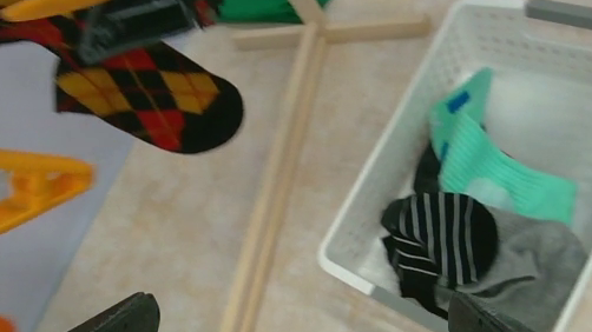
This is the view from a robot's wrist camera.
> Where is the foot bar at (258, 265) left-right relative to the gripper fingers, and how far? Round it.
Should be 2 inches to the left.
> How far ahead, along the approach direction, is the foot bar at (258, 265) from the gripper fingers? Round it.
10 inches more.
